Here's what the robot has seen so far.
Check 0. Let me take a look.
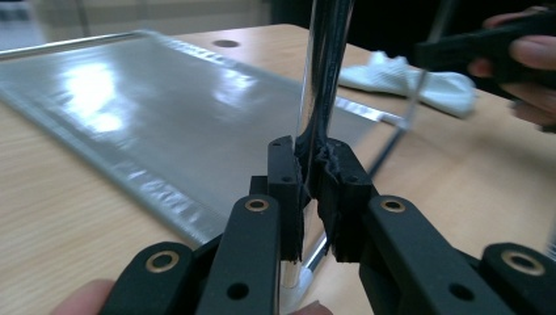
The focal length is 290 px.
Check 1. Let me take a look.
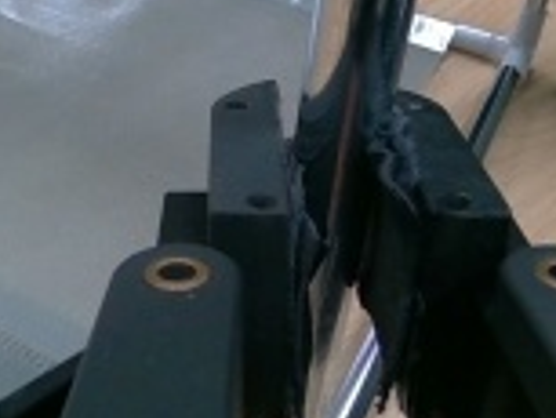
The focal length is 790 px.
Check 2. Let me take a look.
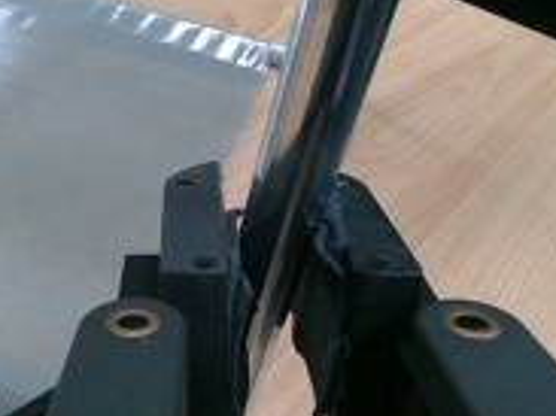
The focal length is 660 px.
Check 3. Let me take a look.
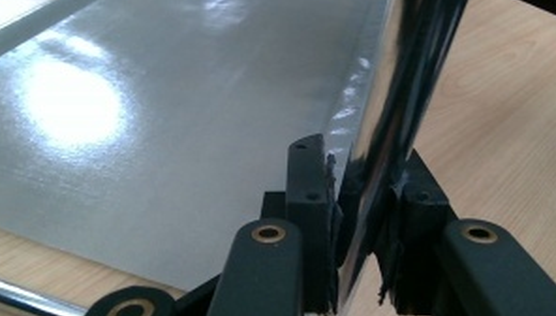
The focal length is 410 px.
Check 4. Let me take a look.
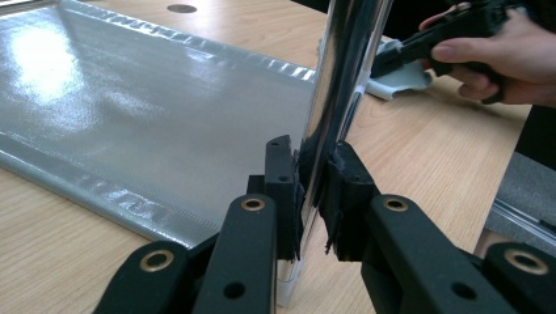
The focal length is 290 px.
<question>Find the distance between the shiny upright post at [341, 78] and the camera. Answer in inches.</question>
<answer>The depth is 3.0 in.</answer>
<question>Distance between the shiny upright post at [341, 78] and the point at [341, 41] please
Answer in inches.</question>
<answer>0.4 in</answer>
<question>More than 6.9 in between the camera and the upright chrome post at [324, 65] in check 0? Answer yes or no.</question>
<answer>no</answer>
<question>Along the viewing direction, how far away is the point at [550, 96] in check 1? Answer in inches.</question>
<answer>The point at [550, 96] in check 1 sits about 13.0 in away.</answer>
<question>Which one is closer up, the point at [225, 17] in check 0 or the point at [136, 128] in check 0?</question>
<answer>It looks like the point at [136, 128] in check 0 is nearer.</answer>
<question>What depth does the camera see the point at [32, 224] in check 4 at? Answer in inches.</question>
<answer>It's about 6.4 in away.</answer>
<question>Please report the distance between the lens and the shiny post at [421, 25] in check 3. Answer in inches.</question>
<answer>Looks like 2.5 in.</answer>
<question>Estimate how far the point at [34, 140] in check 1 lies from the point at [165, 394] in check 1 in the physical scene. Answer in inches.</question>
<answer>Just about 8.4 in.</answer>
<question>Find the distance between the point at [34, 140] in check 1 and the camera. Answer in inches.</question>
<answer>Roughly 10.1 in from the viewpoint.</answer>
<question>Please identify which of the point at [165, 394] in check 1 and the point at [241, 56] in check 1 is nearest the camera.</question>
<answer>The point at [165, 394] in check 1 is in front.</answer>
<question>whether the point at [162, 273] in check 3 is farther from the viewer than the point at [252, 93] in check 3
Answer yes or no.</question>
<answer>no</answer>
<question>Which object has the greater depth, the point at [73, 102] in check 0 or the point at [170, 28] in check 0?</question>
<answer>That would be the point at [170, 28] in check 0.</answer>
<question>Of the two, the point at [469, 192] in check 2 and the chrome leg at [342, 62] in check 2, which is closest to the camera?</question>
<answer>the chrome leg at [342, 62] in check 2</answer>
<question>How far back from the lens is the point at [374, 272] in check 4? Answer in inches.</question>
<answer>It's 2.9 in away.</answer>
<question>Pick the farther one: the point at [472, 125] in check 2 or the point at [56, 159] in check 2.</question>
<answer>The more distant is the point at [472, 125] in check 2.</answer>
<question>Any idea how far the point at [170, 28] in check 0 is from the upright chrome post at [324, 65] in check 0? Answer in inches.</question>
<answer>approx 69.0 in</answer>
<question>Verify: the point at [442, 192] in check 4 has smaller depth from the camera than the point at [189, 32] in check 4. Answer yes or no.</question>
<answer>yes</answer>
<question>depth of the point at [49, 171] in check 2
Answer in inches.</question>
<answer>The depth is 9.4 in.</answer>
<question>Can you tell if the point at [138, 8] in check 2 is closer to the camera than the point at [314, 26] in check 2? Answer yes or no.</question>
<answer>no</answer>
